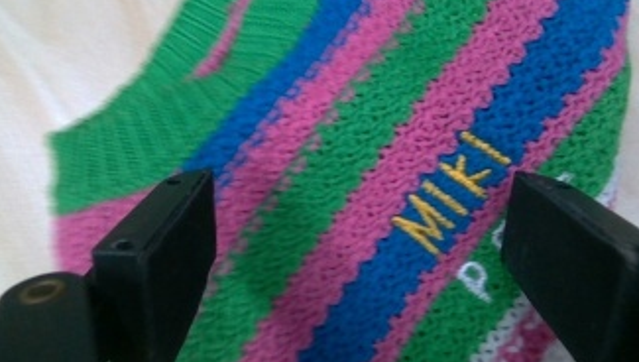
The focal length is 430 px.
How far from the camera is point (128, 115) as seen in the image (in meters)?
0.11

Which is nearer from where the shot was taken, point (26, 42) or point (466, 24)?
point (466, 24)

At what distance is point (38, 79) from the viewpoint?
0.464 ft

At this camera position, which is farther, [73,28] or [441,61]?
[73,28]

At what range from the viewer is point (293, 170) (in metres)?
0.10

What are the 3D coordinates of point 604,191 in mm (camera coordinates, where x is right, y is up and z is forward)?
(61, -2, 91)

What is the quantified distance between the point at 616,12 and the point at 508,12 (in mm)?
27

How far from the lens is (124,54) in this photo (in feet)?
0.46

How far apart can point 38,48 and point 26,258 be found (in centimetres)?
7.0

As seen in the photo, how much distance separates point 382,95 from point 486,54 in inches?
1.14

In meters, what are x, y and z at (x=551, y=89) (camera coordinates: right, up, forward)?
(0.053, 0.021, 0.097)

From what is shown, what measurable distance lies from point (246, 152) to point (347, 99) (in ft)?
0.09

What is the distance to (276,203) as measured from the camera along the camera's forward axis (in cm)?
9.8

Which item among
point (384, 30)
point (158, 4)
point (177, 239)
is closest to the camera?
point (177, 239)

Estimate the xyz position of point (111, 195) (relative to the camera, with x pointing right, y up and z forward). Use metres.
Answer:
(-0.050, -0.003, 0.102)

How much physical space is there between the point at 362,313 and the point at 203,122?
5.7cm

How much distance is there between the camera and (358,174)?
0.314 feet

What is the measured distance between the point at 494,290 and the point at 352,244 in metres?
0.03

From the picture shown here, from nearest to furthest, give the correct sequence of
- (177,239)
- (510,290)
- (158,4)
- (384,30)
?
(177,239), (510,290), (384,30), (158,4)

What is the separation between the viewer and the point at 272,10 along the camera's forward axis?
0.417 ft

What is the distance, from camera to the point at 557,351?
0.09 meters

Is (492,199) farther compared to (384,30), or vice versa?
(384,30)

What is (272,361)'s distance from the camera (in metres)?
0.09
